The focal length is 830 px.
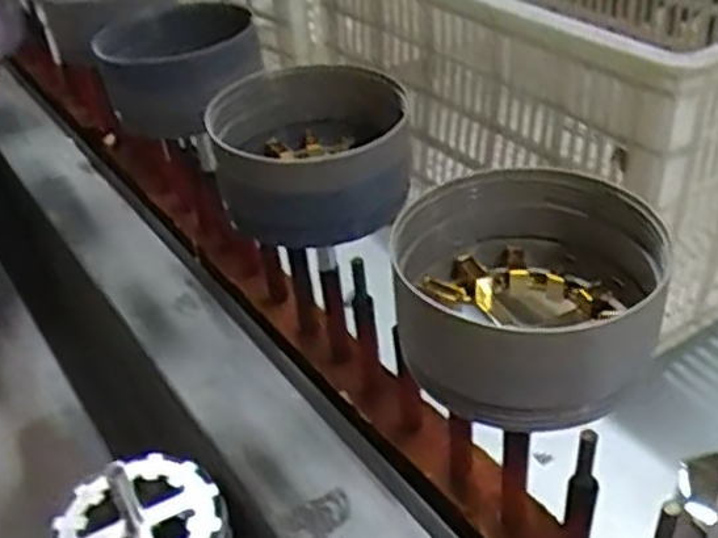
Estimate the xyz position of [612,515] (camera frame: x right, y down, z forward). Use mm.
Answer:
(216, 210, 711)

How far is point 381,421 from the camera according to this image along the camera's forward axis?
2.068 ft

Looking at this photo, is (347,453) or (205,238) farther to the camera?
(205,238)

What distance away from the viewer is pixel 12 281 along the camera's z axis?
127.8 cm

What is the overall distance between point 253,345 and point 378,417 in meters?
0.188

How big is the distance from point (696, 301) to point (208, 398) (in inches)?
16.54

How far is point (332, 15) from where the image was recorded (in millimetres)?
861

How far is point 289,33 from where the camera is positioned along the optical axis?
1121mm

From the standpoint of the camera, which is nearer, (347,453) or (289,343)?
(347,453)

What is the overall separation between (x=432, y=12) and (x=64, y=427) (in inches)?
36.73

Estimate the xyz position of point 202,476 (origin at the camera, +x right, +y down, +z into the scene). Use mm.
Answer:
(-126, 168, 675)

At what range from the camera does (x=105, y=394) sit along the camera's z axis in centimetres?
141.6

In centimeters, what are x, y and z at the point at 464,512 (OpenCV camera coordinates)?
(6.9, 16.1, 55.2)

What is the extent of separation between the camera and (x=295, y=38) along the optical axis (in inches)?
44.05

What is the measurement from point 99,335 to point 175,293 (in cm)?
50.9

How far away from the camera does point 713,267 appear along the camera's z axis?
687mm

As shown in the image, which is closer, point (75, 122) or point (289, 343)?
point (289, 343)

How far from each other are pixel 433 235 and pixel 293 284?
0.296 m

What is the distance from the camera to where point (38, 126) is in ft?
3.894

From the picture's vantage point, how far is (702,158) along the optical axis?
58.9cm

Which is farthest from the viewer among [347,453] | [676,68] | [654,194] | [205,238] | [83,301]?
[83,301]

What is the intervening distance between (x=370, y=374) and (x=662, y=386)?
0.788ft

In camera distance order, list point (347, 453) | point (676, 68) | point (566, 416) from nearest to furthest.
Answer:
point (566, 416) < point (676, 68) < point (347, 453)
